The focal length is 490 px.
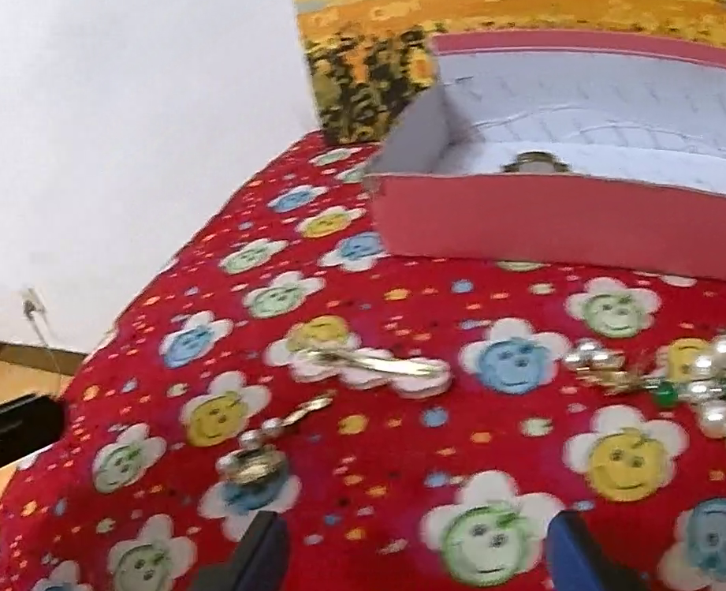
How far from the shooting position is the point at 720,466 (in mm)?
120

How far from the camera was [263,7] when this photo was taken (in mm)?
427

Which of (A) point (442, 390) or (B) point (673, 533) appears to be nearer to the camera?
(B) point (673, 533)

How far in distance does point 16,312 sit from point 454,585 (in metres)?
1.49

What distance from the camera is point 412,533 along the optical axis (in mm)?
136

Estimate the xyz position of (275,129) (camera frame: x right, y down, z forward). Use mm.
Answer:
(-100, -190, 520)

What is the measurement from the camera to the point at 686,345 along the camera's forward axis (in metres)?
0.16

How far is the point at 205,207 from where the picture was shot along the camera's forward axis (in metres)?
0.63

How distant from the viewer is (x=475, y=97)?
1.113ft

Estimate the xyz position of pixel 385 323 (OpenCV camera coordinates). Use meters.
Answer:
(0.010, 0.013, 0.217)

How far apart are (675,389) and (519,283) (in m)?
0.09

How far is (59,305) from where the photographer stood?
3.306 ft

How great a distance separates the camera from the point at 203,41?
47.0cm

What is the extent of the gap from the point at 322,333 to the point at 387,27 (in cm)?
27.7

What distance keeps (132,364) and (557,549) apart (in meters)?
0.24

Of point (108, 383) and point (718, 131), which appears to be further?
point (718, 131)

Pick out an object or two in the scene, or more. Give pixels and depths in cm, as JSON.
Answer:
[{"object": "earring", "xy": [263, 446], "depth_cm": 17.8}, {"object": "box", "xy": [634, 226], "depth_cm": 18.8}]

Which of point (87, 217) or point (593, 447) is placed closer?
point (593, 447)
